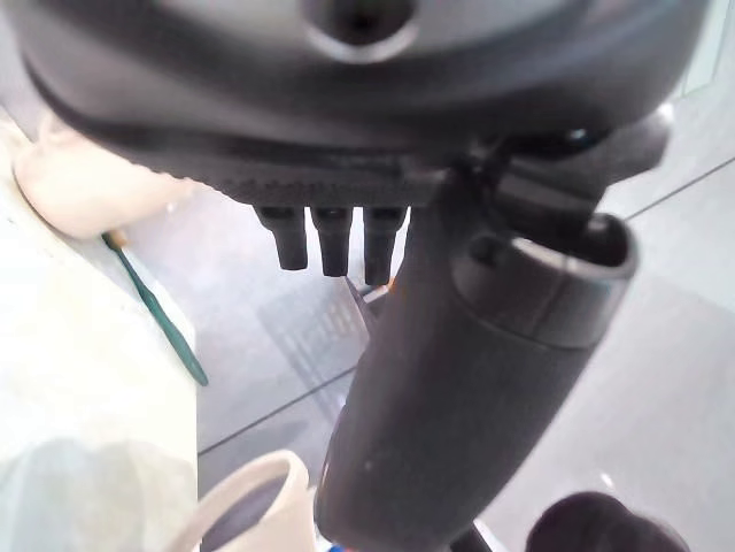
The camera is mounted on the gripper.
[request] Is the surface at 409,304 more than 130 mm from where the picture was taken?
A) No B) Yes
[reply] A
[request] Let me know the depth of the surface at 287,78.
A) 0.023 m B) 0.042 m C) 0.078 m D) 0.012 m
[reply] B
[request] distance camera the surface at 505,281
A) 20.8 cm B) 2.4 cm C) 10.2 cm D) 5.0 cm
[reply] D
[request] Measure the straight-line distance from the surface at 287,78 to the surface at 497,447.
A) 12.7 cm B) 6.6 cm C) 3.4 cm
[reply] B
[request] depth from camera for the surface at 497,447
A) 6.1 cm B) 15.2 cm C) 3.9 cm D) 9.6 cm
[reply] A
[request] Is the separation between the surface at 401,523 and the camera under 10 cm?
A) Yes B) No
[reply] A
